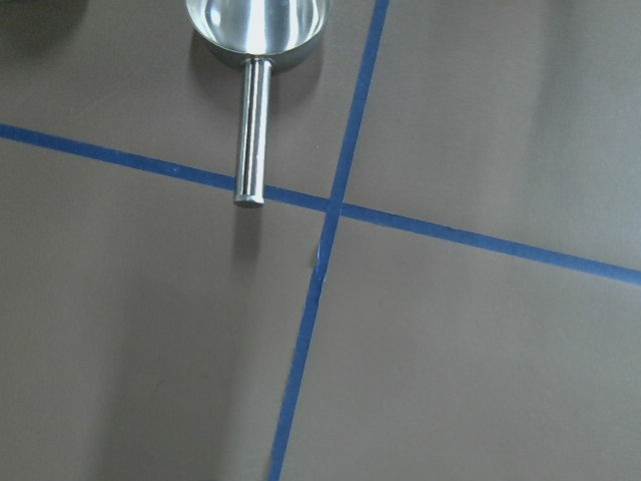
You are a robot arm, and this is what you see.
The distance between the lens and the surface at (384, 36) is 348 mm.
The camera is separated from the surface at (257, 216) by 336 mm.
Along the camera's viewing axis, the surface at (289, 466) is 326 mm out.
The depth of the surface at (614, 163) is 352 mm.
The straight-line distance between the surface at (549, 464) and the surface at (384, 36) is 338 mm.
The range from the camera to the surface at (549, 464) is 336 mm.
The distance from the surface at (614, 163) to the surface at (125, 151) is 365 mm.
